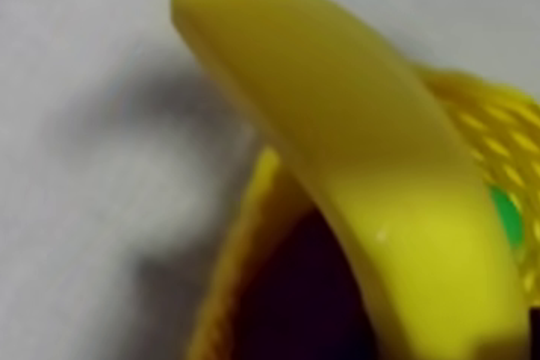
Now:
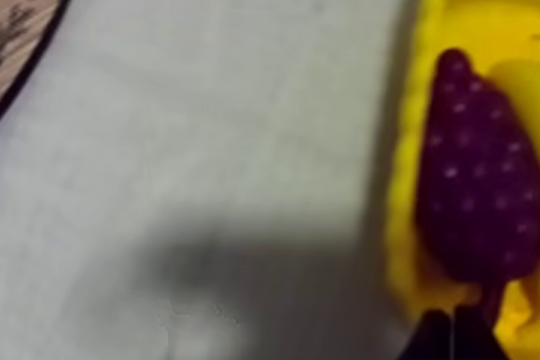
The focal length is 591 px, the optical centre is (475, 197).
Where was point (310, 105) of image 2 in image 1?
[162, 216]
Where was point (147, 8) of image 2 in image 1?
[22, 80]
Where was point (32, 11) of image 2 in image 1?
out of view
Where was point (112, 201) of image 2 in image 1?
out of view
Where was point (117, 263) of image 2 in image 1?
out of view
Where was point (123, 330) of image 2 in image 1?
out of view
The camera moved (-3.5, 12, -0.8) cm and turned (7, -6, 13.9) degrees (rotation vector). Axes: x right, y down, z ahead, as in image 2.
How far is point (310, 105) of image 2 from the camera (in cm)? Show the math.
Match in image 1: (162, 216)
Lens distortion: too large to triangulate
Depth by eye ≈ 27.7 cm
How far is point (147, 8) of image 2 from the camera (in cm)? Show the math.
Match in image 1: (22, 80)
Lens distortion: too large to triangulate
Depth by eye ≈ 25.5 cm
